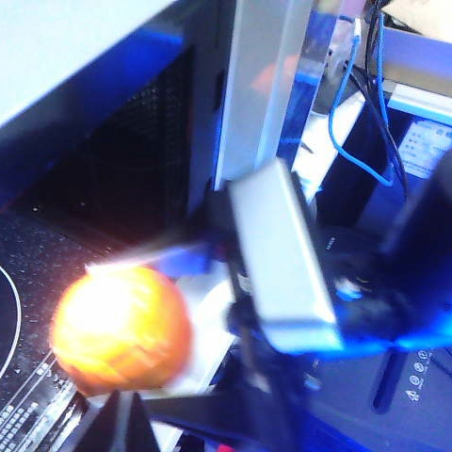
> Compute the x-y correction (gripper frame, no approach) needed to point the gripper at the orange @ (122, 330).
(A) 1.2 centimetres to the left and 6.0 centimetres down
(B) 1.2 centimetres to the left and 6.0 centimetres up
A
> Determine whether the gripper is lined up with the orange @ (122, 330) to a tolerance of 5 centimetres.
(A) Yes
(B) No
B
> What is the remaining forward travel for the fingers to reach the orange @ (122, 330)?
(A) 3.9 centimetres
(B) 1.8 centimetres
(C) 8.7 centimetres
C
